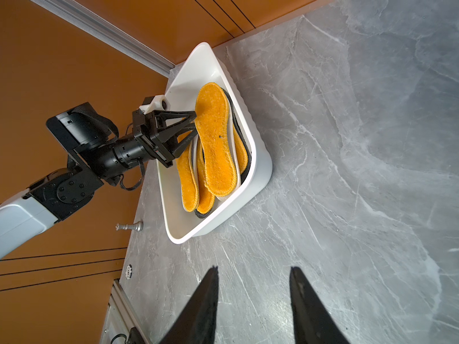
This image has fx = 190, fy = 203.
1. What is the distance that the fingertips are from the orange-yellow insole at x=212, y=103? Round it. Write numbers in words.
thirty-six centimetres
